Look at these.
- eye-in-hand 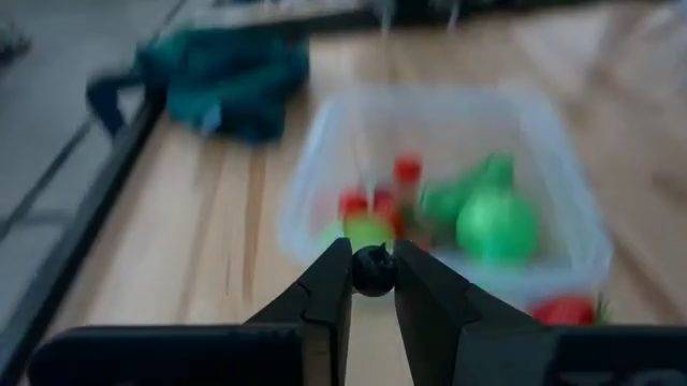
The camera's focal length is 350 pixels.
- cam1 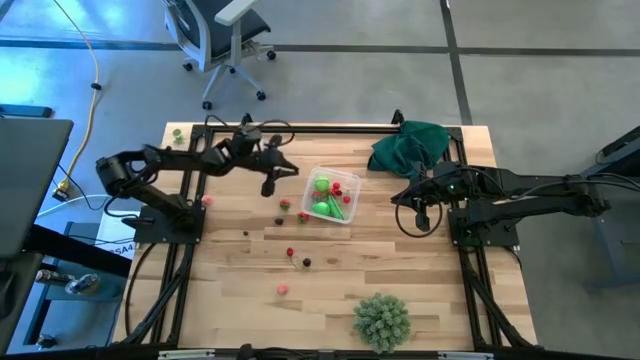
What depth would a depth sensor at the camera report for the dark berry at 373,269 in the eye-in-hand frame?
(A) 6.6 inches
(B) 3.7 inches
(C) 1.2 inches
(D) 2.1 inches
(B)
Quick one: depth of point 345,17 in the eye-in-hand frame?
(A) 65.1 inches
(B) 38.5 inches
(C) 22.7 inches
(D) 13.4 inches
(C)
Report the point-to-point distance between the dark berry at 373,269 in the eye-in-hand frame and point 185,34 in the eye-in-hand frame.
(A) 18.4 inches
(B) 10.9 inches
(A)
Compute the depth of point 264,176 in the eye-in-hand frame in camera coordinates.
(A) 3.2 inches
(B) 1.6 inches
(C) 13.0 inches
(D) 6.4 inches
(C)
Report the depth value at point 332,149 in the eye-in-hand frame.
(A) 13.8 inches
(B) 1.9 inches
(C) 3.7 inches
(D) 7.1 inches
(A)
